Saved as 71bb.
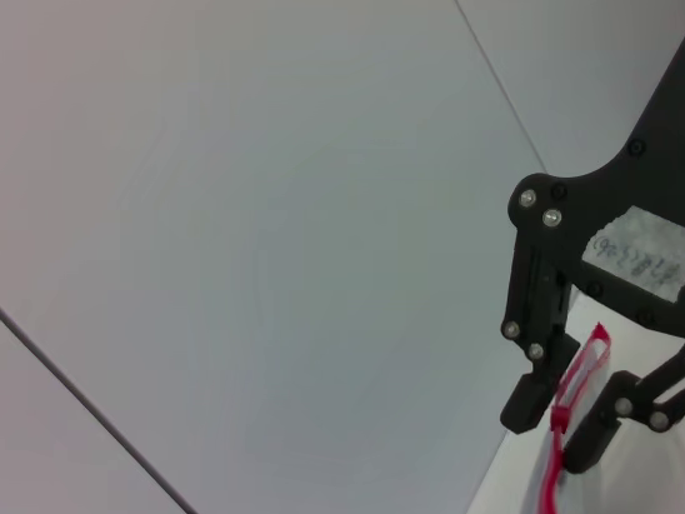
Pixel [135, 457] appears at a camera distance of 0.364 m.
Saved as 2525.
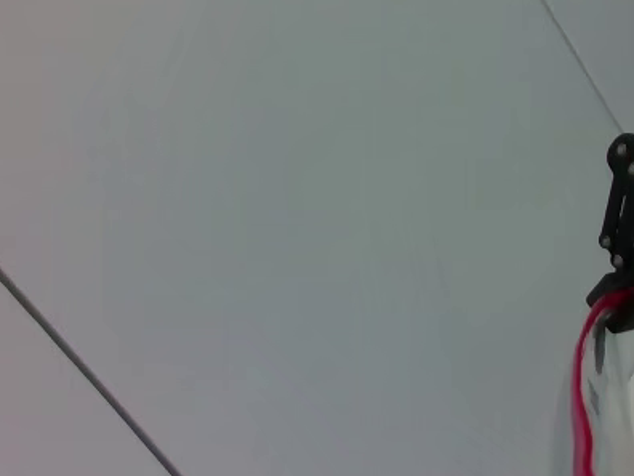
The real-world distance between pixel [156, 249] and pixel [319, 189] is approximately 0.100 m.
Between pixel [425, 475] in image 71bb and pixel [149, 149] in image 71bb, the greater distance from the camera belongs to pixel [425, 475] in image 71bb.
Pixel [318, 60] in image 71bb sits 0.463 m from the camera.
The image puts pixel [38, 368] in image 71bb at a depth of 0.337 m.
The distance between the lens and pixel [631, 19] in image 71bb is 0.721 m.
